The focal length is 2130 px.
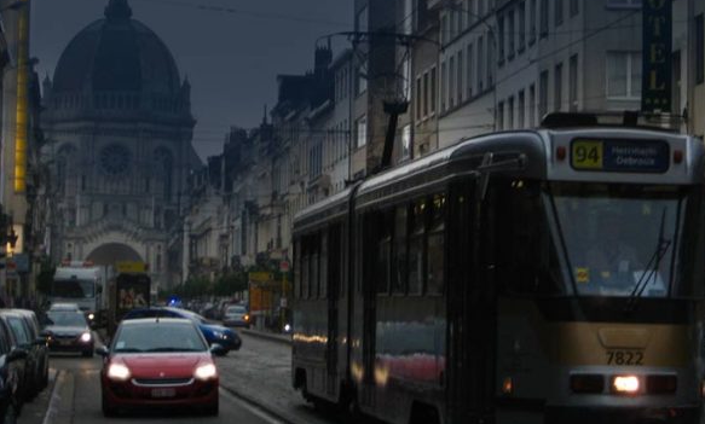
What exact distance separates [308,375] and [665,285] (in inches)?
440

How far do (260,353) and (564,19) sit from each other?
569 inches

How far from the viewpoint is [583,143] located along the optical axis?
17841mm

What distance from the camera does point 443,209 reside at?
759 inches

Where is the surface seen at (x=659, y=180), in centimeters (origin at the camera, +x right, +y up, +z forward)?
(258, 26, 1788)

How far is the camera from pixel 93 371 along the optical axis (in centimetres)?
5069

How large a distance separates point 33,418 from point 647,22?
28.5 metres

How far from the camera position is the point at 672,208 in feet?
58.6

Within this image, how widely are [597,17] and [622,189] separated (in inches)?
1817

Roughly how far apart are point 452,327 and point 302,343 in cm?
1060

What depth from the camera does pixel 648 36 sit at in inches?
2141

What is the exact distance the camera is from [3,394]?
2366 centimetres

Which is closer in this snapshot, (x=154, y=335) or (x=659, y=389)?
(x=659, y=389)

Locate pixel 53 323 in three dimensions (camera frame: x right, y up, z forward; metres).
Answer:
(-8.59, -3.20, 61.44)

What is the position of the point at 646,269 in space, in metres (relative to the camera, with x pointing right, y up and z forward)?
(2.45, -0.48, 17.71)

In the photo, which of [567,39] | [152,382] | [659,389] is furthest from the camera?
[567,39]

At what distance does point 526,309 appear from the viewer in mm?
17619

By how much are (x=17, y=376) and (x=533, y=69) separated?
4530 cm

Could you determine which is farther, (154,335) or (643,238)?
(154,335)

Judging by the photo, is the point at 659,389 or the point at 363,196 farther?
the point at 363,196

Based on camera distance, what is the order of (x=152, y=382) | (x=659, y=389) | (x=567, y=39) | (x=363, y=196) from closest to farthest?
(x=659, y=389) < (x=363, y=196) < (x=152, y=382) < (x=567, y=39)

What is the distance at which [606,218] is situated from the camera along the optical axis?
17739mm

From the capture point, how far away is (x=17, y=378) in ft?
83.9
